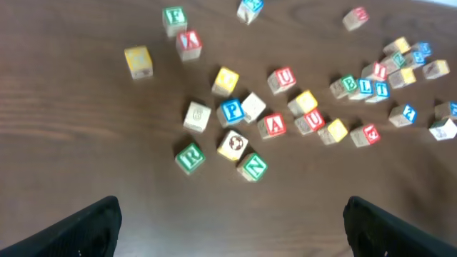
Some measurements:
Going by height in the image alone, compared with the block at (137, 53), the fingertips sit lower.
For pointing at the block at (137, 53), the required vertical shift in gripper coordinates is up.
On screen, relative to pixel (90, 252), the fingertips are higher.
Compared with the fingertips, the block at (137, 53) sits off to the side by 126 millimeters left.
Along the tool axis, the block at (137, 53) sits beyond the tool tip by 257 millimeters.
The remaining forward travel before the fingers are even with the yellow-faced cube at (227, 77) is 273 millimeters.
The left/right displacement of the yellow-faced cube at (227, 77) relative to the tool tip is 4 millimeters left.
